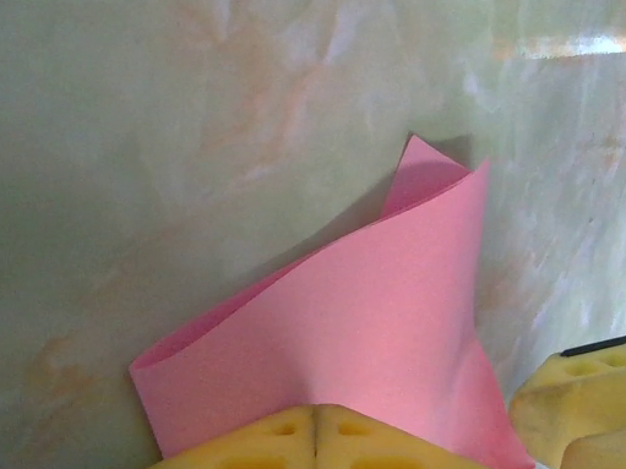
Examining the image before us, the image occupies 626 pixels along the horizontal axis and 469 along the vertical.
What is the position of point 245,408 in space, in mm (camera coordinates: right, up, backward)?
(-11, -29, -79)

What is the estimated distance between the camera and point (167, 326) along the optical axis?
68mm

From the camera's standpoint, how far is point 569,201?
19.0 centimetres

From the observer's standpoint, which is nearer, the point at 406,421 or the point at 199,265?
the point at 199,265

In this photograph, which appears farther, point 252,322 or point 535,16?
point 535,16

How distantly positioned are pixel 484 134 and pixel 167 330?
0.097 m

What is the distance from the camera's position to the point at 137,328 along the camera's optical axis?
0.065 metres

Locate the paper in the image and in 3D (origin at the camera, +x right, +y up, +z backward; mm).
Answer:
(384, 311), at (15, -16, -101)

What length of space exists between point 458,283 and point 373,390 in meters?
0.038

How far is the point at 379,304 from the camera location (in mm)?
100

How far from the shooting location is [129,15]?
0.057m

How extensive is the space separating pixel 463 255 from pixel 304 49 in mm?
70

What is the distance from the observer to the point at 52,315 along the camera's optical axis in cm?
5.6

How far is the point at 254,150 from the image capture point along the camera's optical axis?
2.91 inches

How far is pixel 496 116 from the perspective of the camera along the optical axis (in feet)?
0.429

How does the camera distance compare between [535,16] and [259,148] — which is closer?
[259,148]

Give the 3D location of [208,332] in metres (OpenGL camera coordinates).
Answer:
(-0.016, -0.015, -0.072)
